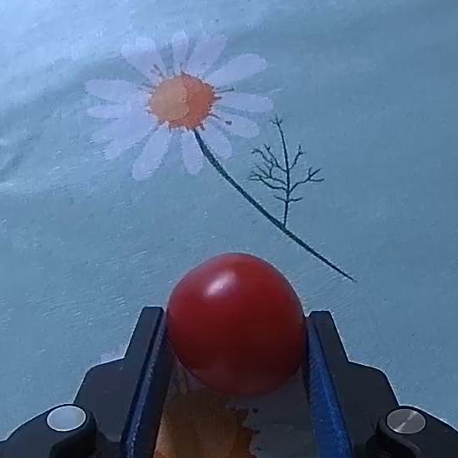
1. Could a parallel gripper set to 2.1 cm close around the red cherry tomato near <233, 313>?
A: Yes
B: No
B
2. From this vantage point, how far off is the red cherry tomato near <233, 313>?
A: 3.0 cm
B: 10.4 cm
C: 5.6 cm
B
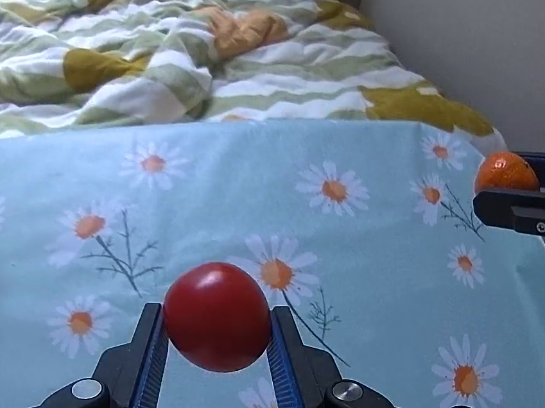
3. From this vantage point, how far off is the red cherry tomato near <215, 308>?
A: 2.8 cm
B: 20.2 cm
C: 5.4 cm
D: 10.5 cm
D
